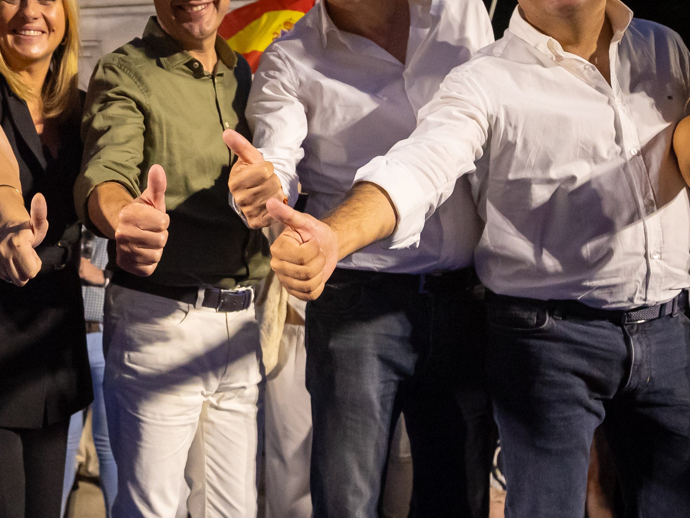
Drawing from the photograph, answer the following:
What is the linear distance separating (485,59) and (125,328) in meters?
1.07

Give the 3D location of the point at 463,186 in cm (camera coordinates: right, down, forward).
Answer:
(27, -17, 223)

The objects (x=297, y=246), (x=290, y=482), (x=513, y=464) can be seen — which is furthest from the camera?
(x=290, y=482)

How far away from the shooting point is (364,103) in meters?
2.29

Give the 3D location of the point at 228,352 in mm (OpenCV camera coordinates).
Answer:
(-302, 243, 2284)

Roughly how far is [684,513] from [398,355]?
0.72m

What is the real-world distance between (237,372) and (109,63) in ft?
2.79

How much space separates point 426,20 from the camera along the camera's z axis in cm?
235

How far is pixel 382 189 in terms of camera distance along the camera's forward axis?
178 cm

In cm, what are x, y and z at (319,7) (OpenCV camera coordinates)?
(-7, -63, 234)

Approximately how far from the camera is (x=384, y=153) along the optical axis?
222 centimetres

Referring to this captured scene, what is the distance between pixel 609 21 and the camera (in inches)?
88.3

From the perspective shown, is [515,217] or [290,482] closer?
[515,217]

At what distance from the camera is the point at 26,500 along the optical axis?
2141 millimetres

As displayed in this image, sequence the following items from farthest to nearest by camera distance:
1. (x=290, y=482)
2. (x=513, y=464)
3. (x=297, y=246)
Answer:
(x=290, y=482)
(x=513, y=464)
(x=297, y=246)

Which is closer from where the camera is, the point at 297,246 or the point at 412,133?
the point at 297,246

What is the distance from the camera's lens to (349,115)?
7.51 feet

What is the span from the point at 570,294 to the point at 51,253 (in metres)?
1.20

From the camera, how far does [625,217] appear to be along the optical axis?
206cm

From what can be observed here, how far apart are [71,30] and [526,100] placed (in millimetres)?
1149

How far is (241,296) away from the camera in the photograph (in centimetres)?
232

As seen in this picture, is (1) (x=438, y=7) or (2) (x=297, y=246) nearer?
(2) (x=297, y=246)

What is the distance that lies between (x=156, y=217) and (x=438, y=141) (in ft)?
2.01
